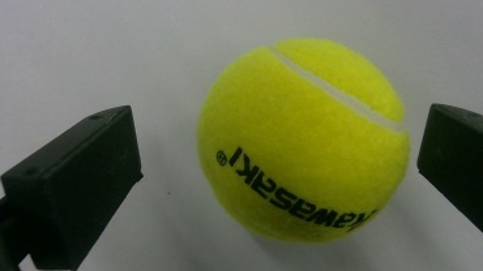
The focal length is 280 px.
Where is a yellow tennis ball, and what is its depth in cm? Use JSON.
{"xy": [302, 140], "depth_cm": 6.5}
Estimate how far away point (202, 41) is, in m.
0.14
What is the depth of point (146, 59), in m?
0.14
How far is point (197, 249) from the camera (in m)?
0.13
